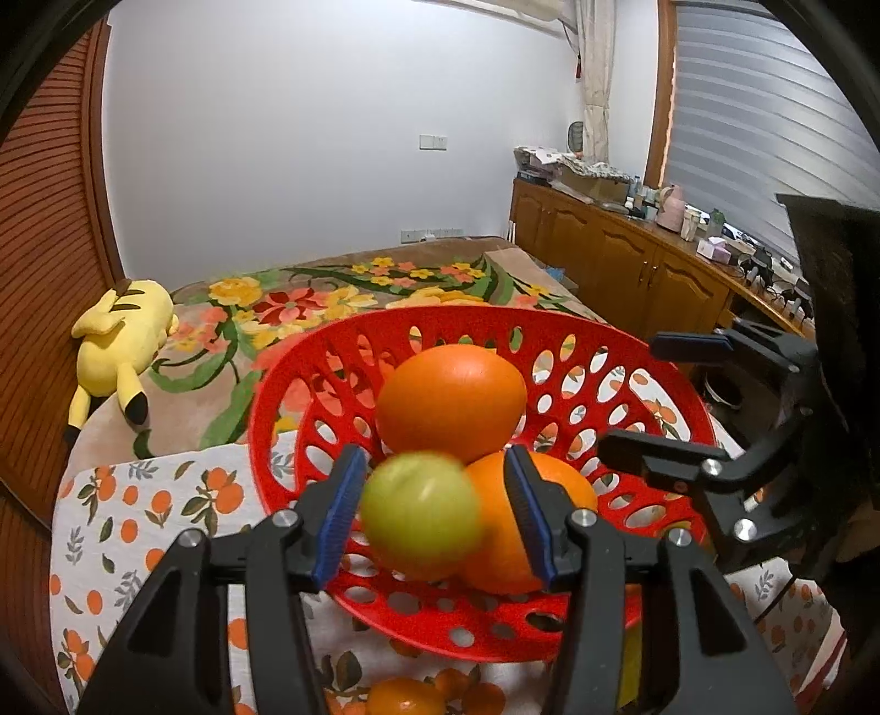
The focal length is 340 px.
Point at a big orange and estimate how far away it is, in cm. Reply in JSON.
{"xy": [456, 400], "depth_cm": 17.8}
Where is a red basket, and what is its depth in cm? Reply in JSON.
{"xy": [450, 619], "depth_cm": 11.7}
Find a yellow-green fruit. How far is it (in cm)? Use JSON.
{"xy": [419, 502], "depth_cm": 12.0}
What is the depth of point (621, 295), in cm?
145.0
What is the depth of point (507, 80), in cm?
152.2
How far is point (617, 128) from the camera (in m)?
1.49
